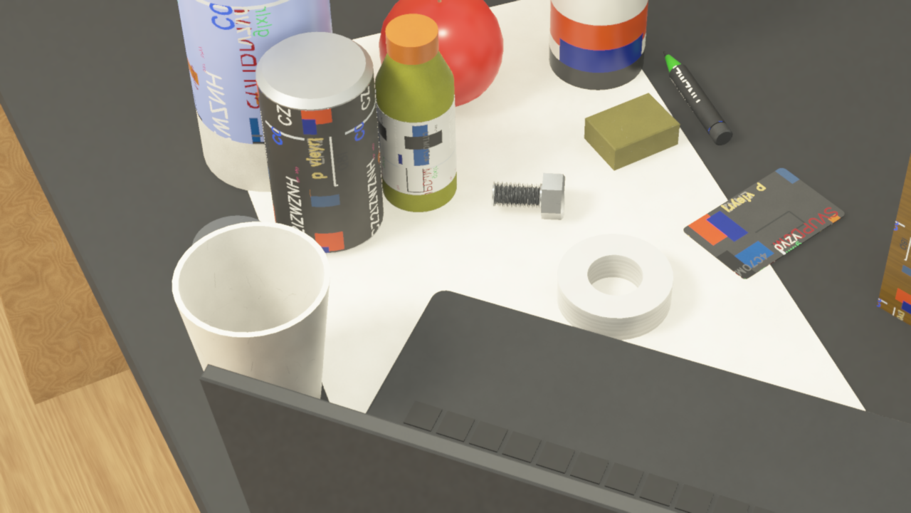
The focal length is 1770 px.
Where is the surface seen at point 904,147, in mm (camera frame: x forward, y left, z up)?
(1112, -282, 69)

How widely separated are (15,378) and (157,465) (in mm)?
205

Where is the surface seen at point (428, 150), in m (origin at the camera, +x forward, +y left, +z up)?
(1.044, 0.016, 0.062)

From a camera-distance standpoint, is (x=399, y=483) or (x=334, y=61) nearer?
(x=399, y=483)

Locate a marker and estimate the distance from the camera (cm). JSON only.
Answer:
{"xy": [698, 101], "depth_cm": 112.8}

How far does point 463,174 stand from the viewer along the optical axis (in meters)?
1.101

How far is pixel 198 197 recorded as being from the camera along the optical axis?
3.590 ft

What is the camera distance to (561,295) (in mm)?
1008

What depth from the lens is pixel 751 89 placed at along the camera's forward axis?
1.153m

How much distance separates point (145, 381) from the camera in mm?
994

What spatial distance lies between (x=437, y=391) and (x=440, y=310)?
0.060 m

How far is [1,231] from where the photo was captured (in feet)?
5.570

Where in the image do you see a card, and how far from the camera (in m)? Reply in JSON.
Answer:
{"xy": [763, 223], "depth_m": 1.065}

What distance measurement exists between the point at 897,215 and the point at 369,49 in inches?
15.36

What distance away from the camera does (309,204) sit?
1022mm

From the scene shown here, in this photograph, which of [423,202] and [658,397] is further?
[423,202]

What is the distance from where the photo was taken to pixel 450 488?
727 mm

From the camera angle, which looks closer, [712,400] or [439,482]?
[439,482]

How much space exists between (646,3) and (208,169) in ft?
0.974
